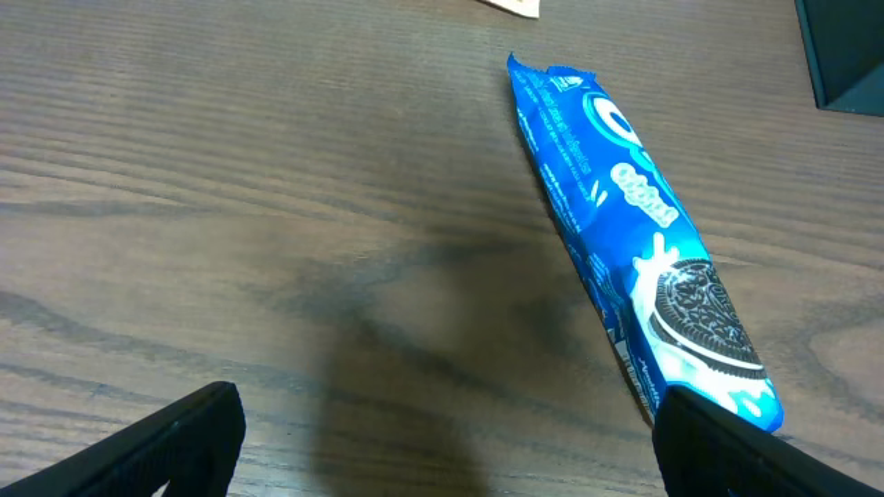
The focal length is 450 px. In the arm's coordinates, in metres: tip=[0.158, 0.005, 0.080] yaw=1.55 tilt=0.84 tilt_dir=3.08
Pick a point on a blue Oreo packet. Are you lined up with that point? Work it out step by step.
Blue Oreo packet: at (642, 236)
Going straight down, the gripper lands at: (432, 417)
Error right in the image ≈ 0.077 m
Error up in the image ≈ 0.064 m
Image right, in the arm's axes = (cos(yaw), sin(yaw)) = (cos(1.55), sin(1.55)) = (0.021, 1.000)
Image up, in the arm's axes = (-sin(yaw), cos(yaw)) = (-1.000, 0.021)
Move = error right · image right + error up · image up = 0.077 · (0.021, 1.000) + 0.064 · (-1.000, 0.021) = (-0.062, 0.078) m
New position = tip + move = (0.158, 0.005) + (-0.062, 0.078) = (0.096, 0.083) m
Length of the move = √((-0.062)² + 0.078²) = 0.100 m
Lined up (within 0.02 m)? 0.100 ≥ 0.02, so no
